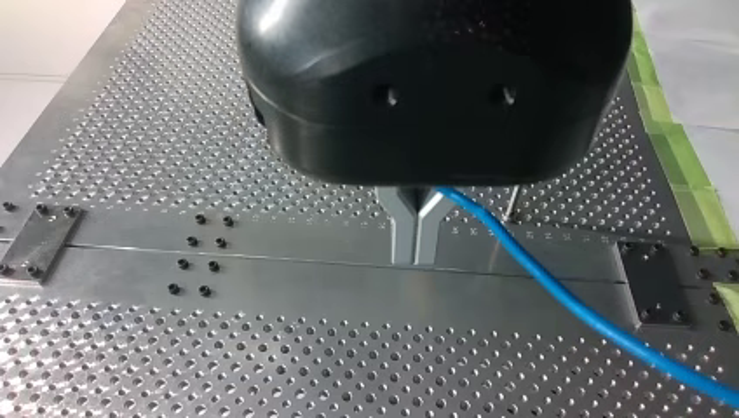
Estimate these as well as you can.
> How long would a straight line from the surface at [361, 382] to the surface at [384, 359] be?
2.9 centimeters
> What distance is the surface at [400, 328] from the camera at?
49.5 centimeters
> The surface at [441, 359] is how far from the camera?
47.6 centimeters
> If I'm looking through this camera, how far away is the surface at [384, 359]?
47.4 centimeters
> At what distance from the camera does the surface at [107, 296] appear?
51.0 centimeters
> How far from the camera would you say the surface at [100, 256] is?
54.1 centimeters
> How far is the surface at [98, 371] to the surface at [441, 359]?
30.0 centimeters
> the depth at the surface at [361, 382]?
46.0 centimeters
